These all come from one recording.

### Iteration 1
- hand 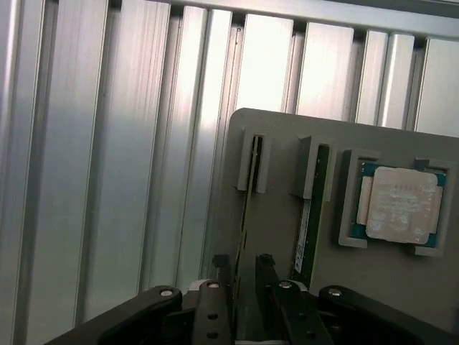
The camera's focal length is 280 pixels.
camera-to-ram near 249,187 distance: 155 mm.

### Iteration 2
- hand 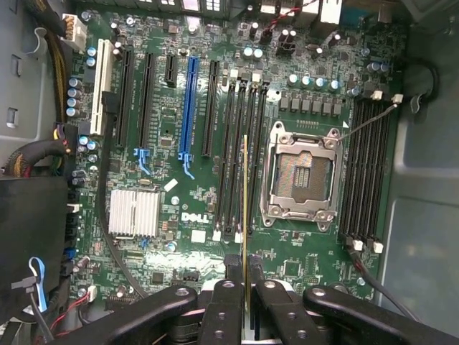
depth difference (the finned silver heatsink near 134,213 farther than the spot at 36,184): 64 mm.
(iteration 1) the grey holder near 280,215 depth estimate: 176 mm.
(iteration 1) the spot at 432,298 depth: 179 mm.
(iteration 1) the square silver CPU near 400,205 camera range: 165 mm.
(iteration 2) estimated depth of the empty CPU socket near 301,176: 278 mm.
